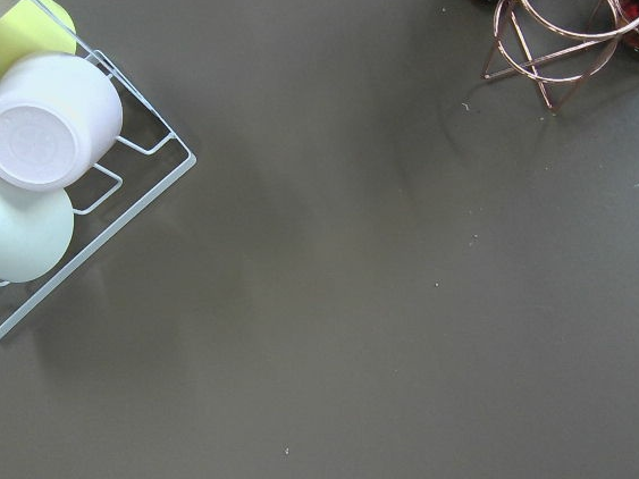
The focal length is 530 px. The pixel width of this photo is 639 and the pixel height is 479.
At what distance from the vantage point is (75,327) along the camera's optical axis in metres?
0.430

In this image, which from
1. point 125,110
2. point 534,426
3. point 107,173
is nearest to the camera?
point 534,426

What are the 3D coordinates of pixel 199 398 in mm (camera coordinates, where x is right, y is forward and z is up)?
(-94, 412, -125)

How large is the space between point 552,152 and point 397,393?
8.81 inches

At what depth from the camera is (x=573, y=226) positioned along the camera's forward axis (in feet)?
1.328

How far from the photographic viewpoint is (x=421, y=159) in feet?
1.391

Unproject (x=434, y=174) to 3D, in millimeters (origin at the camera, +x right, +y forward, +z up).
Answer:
(91, 421, 52)

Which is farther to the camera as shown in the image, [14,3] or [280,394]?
[280,394]

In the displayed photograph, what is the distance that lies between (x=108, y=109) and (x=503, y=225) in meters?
0.294

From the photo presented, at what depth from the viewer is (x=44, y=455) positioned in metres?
0.416

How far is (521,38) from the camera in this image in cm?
43.0

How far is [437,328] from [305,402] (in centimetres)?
11.6

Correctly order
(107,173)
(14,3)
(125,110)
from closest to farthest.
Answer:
(14,3) < (107,173) < (125,110)

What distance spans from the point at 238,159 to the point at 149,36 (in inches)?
5.41

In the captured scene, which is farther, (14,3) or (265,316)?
(265,316)

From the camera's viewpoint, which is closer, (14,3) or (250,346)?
(14,3)

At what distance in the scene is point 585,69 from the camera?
424mm

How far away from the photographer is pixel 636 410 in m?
0.380

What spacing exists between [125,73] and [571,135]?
373mm

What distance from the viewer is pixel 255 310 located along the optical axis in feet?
1.371

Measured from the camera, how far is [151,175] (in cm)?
44.1

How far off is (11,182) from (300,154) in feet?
0.692

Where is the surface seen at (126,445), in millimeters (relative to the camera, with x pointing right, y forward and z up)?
(-152, 411, -162)
